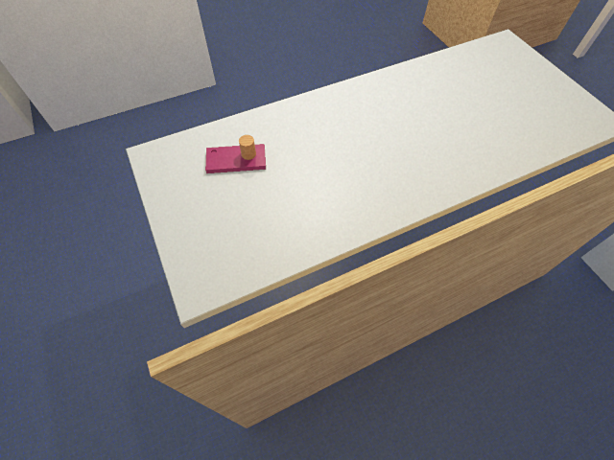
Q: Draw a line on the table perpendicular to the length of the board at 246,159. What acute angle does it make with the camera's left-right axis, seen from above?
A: 83 deg
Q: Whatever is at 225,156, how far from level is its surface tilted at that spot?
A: 0 deg
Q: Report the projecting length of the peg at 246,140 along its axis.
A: 5 cm
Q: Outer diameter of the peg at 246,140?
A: 4 cm
